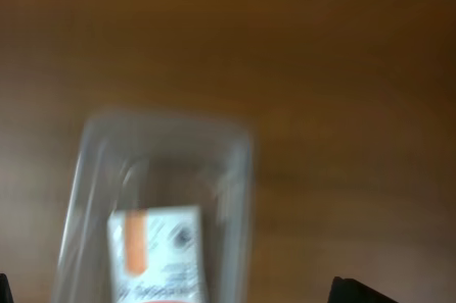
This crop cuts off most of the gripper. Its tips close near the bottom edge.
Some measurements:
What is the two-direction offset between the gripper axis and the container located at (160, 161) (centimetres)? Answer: left 2.0, then down 5.7
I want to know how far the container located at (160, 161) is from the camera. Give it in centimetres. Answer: 32.6
